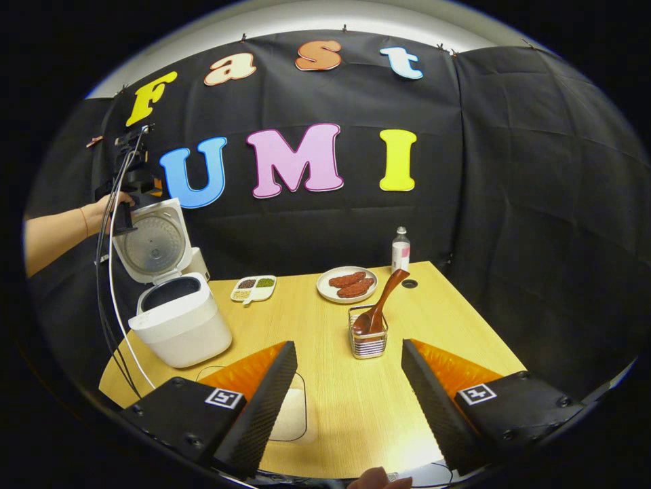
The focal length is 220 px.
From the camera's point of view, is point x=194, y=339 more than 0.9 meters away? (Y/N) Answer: N
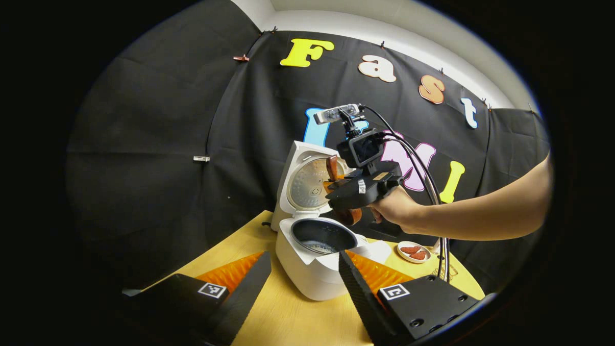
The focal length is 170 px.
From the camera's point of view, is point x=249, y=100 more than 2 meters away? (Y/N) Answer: N
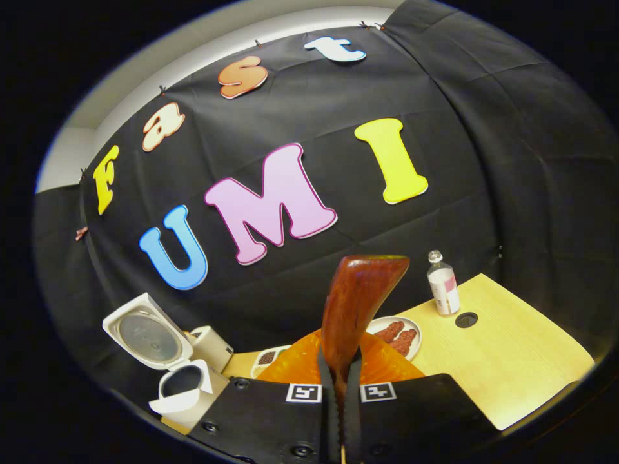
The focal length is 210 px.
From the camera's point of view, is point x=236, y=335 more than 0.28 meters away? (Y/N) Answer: Y
